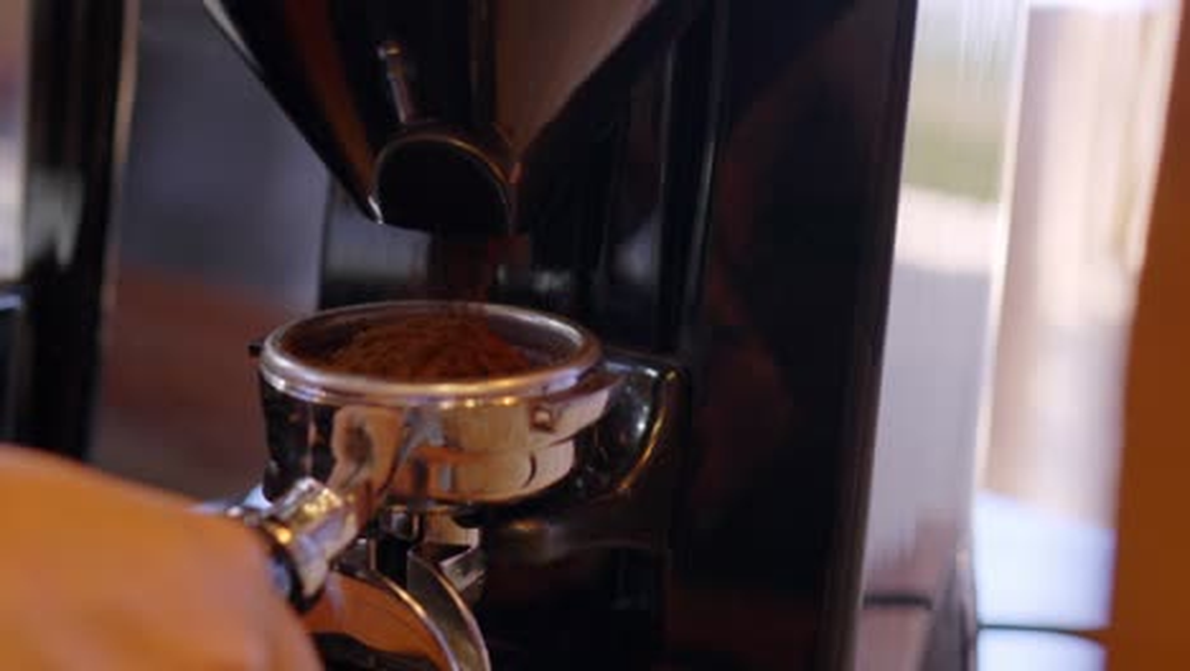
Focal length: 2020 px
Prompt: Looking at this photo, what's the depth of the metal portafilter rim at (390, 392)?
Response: around 0.397 m

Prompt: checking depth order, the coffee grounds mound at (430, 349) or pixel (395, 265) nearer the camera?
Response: the coffee grounds mound at (430, 349)

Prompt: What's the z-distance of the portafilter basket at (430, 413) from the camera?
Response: around 0.398 m

